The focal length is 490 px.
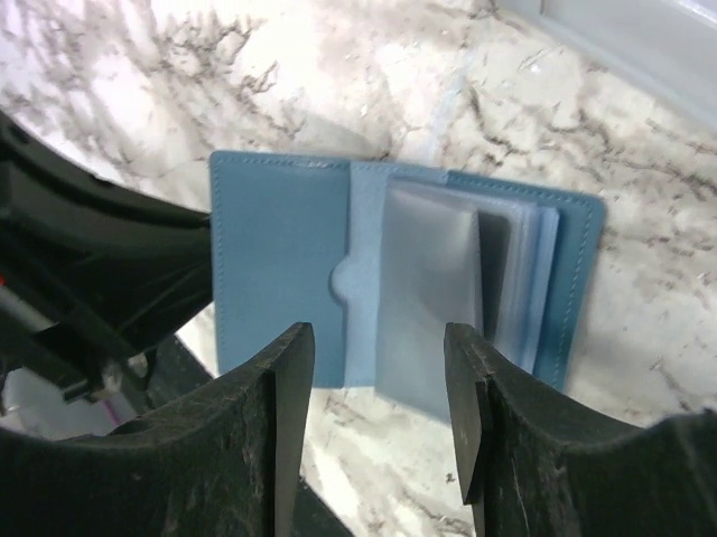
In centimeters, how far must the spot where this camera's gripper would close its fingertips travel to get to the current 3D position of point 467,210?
5.0

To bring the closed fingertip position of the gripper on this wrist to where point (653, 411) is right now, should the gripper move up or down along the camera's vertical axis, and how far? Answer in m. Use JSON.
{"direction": "down", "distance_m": 0.028}

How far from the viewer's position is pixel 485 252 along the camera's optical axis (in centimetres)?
16.3

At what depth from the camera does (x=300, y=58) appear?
22.2 centimetres

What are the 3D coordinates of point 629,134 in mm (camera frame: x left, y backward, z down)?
(-81, -138, -40)

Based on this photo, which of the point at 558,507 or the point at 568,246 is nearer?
the point at 558,507

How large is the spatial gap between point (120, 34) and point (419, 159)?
24.6 centimetres

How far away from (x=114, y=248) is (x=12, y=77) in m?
0.410

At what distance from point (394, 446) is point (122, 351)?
0.132 m

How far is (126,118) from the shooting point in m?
0.346

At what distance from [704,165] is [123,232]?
0.642 ft

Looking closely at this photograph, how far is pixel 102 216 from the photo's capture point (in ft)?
0.616

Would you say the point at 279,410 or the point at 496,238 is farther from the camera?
the point at 496,238

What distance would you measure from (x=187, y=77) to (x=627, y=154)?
242mm

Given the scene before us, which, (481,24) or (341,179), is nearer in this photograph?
(481,24)

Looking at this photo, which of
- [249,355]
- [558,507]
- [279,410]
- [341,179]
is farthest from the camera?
[249,355]

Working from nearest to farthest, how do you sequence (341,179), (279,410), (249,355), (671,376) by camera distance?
(279,410), (671,376), (341,179), (249,355)

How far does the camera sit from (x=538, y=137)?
15.7 cm

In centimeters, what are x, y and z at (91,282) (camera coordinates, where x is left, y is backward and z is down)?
(10.1, -19.3, 0.5)

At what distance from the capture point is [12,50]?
45.9 centimetres

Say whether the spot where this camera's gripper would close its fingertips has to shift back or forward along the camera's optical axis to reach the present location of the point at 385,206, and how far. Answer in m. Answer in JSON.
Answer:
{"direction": "forward", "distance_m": 0.035}

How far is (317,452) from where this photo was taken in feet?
0.938

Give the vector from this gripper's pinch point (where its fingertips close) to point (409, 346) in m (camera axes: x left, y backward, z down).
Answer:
(-0.014, -0.044, 0.012)

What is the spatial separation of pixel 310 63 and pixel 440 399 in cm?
15.6

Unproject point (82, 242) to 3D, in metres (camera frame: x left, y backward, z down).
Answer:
(0.091, -0.169, -0.009)

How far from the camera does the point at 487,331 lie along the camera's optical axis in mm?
167

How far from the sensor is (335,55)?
20.7 cm
